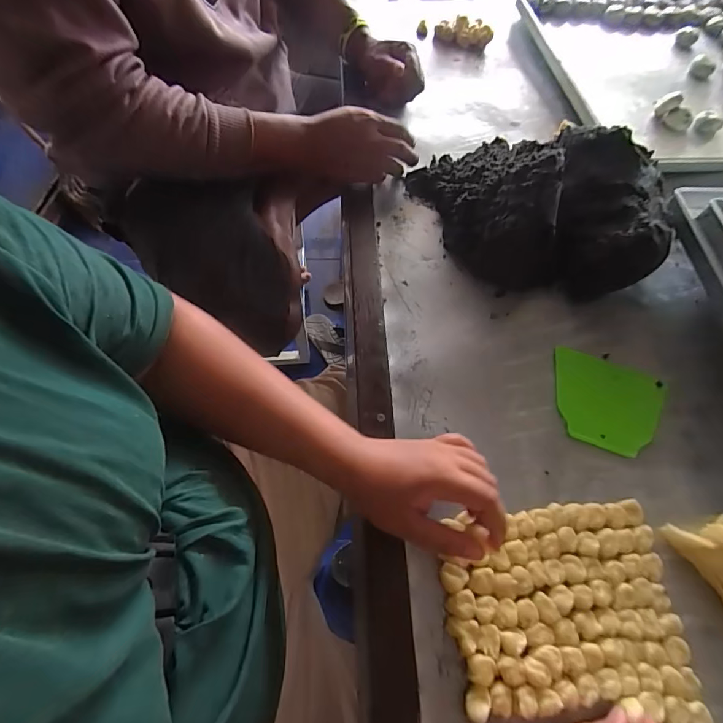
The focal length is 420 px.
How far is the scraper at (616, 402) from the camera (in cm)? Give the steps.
Edge pixels: (554, 385), (660, 419)
Actual size: about 12.3 cm
Size in pixels = sqrt((660 - 554)^2 + (419 - 385)^2) = 111 px
Depth = focal length * actual size / size in pixels = 420 * 12.3 / 111 = 46.5 cm
